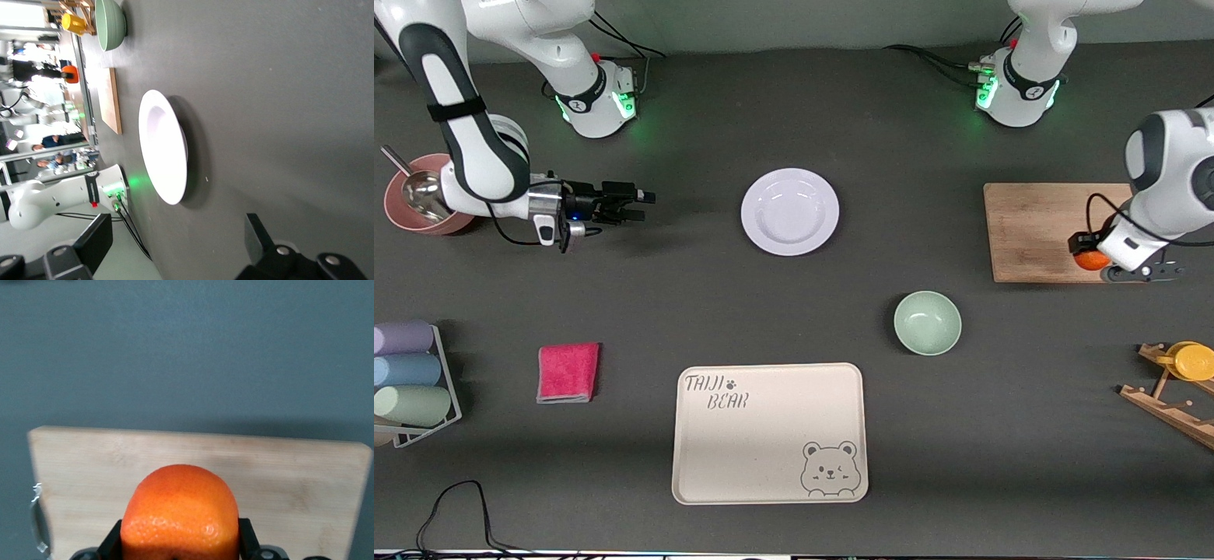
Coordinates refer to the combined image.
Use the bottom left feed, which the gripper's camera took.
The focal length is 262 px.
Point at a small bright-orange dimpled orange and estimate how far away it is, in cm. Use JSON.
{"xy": [180, 531], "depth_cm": 11.8}
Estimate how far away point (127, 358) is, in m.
0.244
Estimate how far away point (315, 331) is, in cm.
22.5
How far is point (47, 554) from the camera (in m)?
0.316
